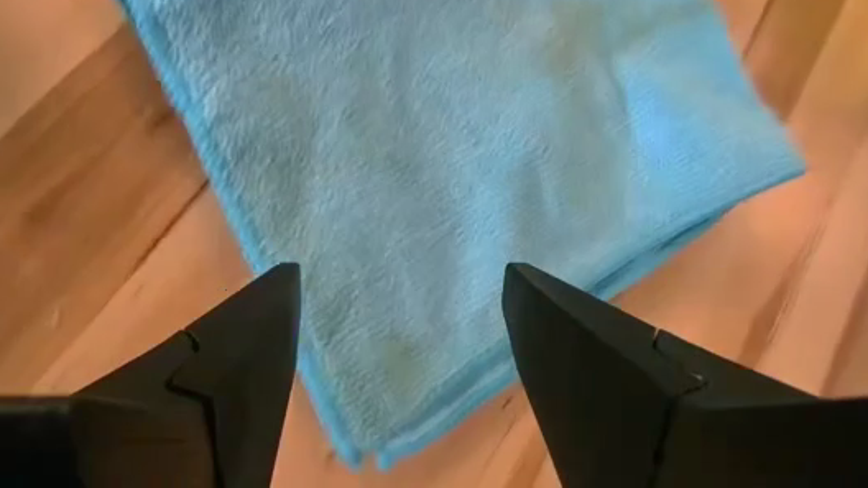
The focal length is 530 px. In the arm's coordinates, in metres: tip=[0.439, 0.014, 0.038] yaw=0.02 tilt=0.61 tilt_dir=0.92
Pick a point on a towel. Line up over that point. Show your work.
Towel: at (462, 96)
Going straight down, the gripper lands at: (332, 281)
Error right in the image: about 0.044 m
Error up in the image: about 0.060 m
Image right, in the arm's axes = (cos(yaw), sin(yaw)) = (cos(0.02), sin(0.02)) = (1.000, 0.020)
Image up, in the arm's axes = (-sin(yaw), cos(yaw)) = (-0.020, 1.000)
Move = error right * image right + error up * image up = 0.044 * (1.000, 0.020) + 0.060 * (-0.020, 1.000) = (0.043, 0.061) m
New position = tip + move = (0.439, 0.014) + (0.043, 0.061) = (0.482, 0.075) m
Length of the move = sqrt(0.043^2 + 0.061^2) = 0.075 m
Lined up before the move (within 0.02 m)? 0.075 >= 0.02, so no
